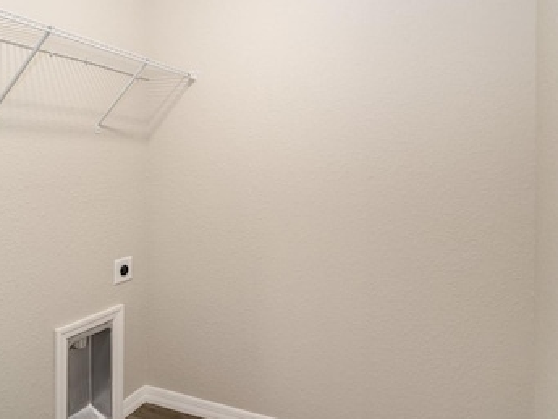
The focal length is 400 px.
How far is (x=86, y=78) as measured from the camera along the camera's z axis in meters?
1.85

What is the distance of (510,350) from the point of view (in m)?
1.59

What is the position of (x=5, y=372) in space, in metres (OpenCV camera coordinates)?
(-1.05, 0.62, 1.64)

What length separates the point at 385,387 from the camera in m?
1.82

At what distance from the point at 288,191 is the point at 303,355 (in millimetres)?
776

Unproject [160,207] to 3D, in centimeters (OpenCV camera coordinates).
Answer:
(-64, -2, 222)

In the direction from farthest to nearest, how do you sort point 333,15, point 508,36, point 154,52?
point 154,52, point 333,15, point 508,36

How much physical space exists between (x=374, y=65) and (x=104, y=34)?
1296 mm

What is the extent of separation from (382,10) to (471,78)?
18.8 inches

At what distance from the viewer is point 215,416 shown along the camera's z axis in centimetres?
218

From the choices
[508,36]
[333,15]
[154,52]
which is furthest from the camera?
[154,52]

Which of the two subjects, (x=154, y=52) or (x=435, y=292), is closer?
(x=435, y=292)

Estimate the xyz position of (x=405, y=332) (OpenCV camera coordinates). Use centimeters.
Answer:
(54, 51, 175)

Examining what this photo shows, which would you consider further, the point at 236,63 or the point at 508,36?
the point at 236,63

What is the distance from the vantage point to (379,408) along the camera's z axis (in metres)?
1.84

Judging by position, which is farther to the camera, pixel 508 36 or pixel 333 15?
pixel 333 15

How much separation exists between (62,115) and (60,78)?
0.53 ft

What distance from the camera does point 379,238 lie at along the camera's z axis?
1.76m

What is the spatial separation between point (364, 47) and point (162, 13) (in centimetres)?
114

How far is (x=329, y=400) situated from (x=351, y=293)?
1.70 feet

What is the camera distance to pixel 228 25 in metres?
1.95

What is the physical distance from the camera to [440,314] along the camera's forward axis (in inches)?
66.2

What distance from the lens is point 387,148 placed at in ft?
5.57
